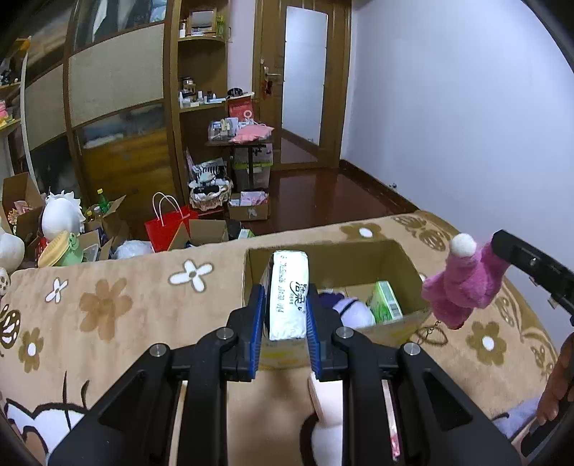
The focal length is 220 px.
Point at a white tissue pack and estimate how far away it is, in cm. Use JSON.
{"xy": [287, 285], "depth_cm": 10.7}
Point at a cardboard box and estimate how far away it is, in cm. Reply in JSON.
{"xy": [351, 266], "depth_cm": 35.8}
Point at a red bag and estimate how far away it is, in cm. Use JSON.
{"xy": [162, 228], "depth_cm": 79.3}
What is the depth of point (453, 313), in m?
0.140
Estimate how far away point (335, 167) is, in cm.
226.4
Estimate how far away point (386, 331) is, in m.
0.232
